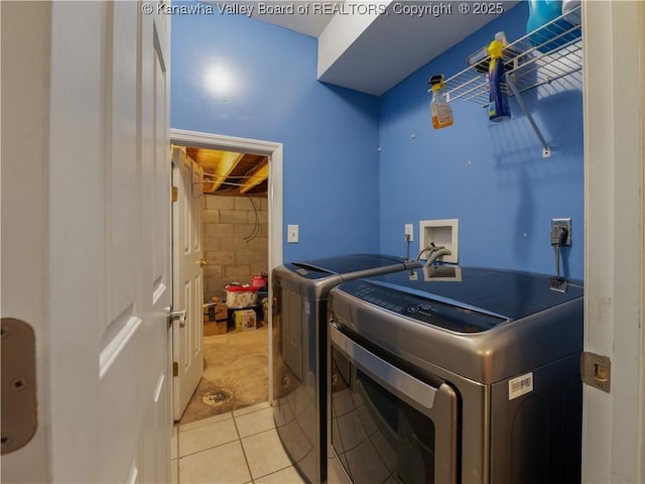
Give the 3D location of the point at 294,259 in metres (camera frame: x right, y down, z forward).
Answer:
(-0.19, 0.12, 1.96)

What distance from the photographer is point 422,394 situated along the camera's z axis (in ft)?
2.09

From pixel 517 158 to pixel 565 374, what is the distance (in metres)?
1.03

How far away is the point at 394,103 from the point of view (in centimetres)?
206

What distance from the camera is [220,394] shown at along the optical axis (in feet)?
7.02

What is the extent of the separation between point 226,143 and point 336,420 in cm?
161

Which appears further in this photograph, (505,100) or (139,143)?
(505,100)

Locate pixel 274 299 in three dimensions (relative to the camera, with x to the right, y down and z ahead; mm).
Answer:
(-287, 347, 1686)

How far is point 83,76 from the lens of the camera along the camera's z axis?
0.32m

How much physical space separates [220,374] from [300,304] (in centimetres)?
163

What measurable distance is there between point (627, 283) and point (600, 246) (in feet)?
0.21

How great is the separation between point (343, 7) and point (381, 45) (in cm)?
35

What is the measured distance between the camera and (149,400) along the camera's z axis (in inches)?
27.0

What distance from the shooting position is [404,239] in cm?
199

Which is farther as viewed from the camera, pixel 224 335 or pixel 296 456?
pixel 224 335

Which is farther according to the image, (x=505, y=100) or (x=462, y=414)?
(x=505, y=100)

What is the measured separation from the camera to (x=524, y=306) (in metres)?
0.71

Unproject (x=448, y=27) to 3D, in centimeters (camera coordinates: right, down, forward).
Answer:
(66, -112, 147)

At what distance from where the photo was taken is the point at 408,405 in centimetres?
70

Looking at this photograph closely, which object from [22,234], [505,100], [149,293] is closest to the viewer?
[22,234]

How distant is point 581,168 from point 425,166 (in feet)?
2.71

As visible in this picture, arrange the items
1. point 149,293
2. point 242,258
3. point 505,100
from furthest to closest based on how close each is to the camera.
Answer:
point 242,258
point 505,100
point 149,293

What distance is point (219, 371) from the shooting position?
2.50 meters
